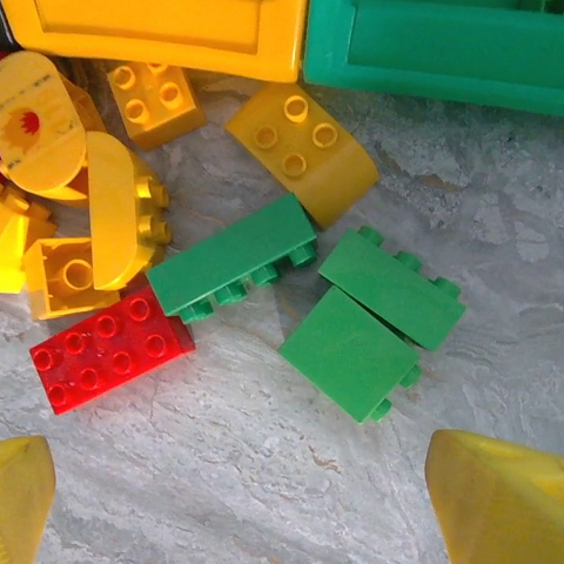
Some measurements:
If the image were mirrored left to right before planning, on which side, right or left, would the yellow bin near (165, 29) appear?
(A) right
(B) left
Answer: (A)
With pixel x growing to the right, is the gripper's x-coordinate larger or smaller than the red brick near (109, 348)'s in the camera image?
(A) smaller
(B) larger
Answer: (B)
Which way should the camera pan to bring the yellow bin near (165, 29) to the middle of the frame: right or left?
(A) left
(B) right
Answer: (A)
